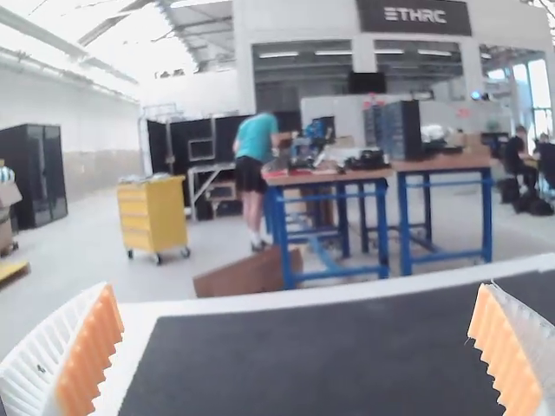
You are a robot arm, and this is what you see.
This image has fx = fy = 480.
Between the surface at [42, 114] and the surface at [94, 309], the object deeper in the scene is the surface at [42, 114].
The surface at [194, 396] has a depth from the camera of 2.1 feet.
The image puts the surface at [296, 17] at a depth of 21.4 feet.
